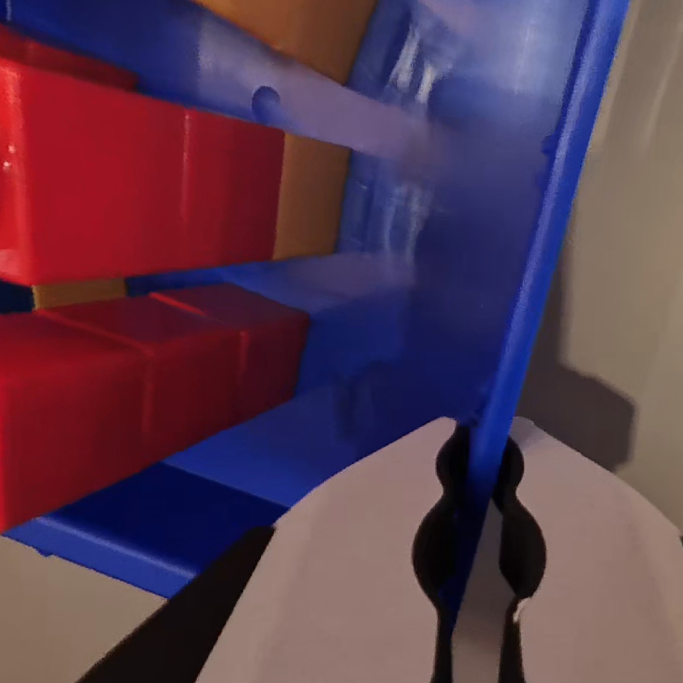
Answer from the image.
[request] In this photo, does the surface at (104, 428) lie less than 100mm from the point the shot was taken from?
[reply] no
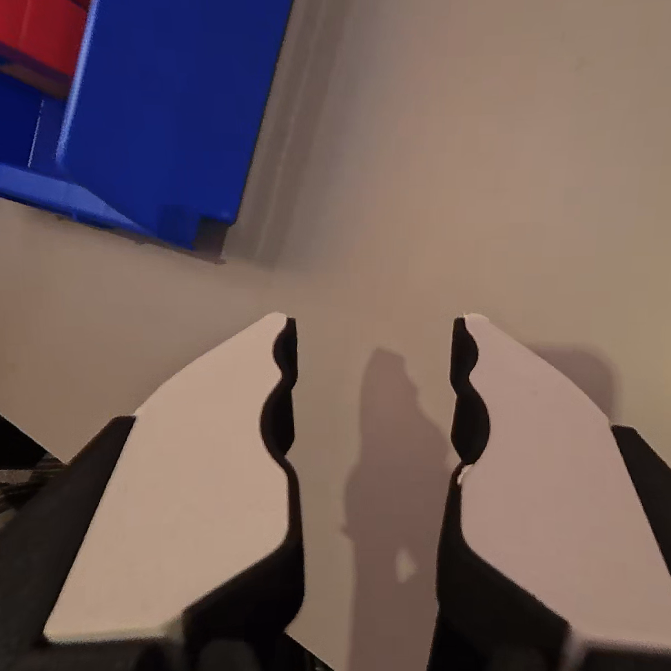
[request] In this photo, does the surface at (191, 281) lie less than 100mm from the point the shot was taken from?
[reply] no
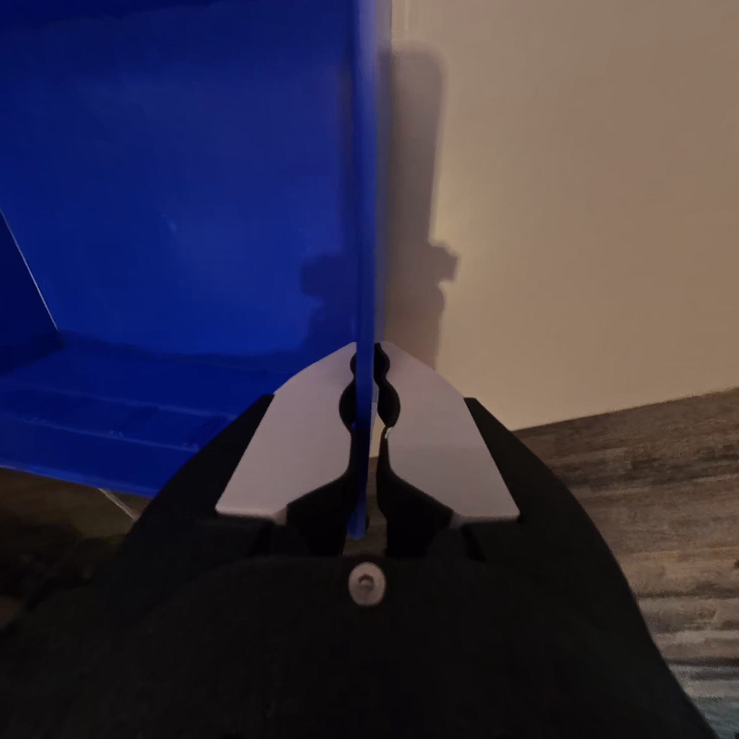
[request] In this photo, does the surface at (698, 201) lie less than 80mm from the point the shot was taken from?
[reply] no
